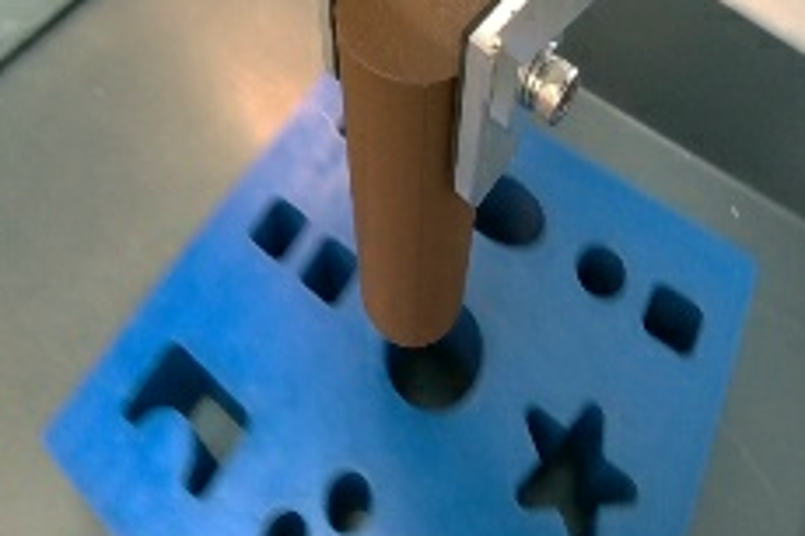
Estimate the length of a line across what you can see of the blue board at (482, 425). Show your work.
Physical size ~ 24.2 cm
Endpoints: (128, 329), (699, 485)
Size in pixels = sqrt((699 - 128)**2 + (485 - 329)**2) = 592 px
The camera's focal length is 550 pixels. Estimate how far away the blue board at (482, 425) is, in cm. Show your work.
Distance from the camera = focal length * physical size / size in pixels = 550 * 24.2 / 592 = 22.5 cm
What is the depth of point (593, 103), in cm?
35.9
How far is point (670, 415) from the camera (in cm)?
21.8
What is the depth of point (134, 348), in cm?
24.3
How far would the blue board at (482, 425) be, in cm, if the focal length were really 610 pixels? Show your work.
Distance from the camera = focal length * physical size / size in pixels = 610 * 24.2 / 592 = 24.9 cm
